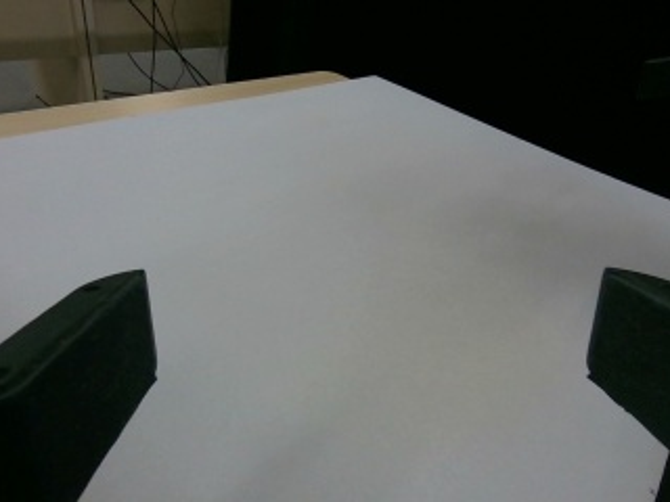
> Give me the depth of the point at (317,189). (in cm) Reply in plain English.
The point at (317,189) has a depth from the camera of 42.4 centimeters.
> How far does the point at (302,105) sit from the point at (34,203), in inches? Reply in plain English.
Straight-line distance, the point at (34,203) to the point at (302,105): 13.4 inches.
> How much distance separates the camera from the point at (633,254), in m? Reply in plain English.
The depth of the point at (633,254) is 0.404 meters.
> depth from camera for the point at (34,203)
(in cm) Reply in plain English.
The point at (34,203) has a depth from the camera of 33.3 centimeters.
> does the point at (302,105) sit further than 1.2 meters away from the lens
no
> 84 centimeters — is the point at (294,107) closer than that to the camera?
yes
